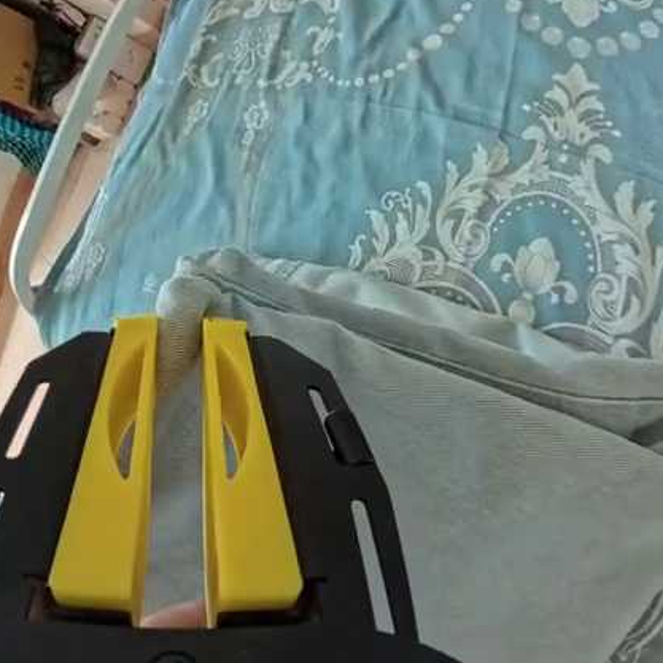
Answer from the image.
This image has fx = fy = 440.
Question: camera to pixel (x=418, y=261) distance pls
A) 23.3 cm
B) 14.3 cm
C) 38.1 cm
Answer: C) 38.1 cm

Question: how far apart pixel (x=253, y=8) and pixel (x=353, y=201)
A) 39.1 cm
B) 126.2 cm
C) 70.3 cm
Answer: A) 39.1 cm

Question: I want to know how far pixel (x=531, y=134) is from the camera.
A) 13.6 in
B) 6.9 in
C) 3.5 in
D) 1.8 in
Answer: A) 13.6 in

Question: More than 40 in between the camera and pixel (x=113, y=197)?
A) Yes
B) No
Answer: B) No

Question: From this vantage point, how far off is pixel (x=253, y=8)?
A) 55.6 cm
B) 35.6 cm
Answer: A) 55.6 cm

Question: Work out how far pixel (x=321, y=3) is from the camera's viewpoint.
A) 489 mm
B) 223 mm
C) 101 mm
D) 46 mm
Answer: A) 489 mm

